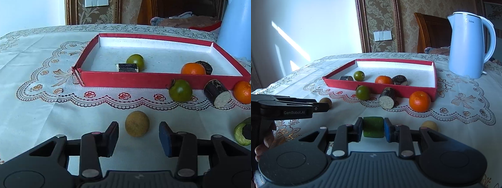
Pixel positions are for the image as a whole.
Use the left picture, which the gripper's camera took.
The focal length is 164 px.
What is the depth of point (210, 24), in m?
1.49
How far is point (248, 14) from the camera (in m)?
0.38
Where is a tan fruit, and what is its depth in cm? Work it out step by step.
Position in the image: (137, 123)
Opposite edges: (137, 110), (137, 137)
Size in the image = 137 − 110 = 27 px
Real size ≈ 3.0 cm
Distance = focal length × real size / size in the image = 164 × 3.0 / 27 = 18.2 cm
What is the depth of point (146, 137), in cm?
18.0
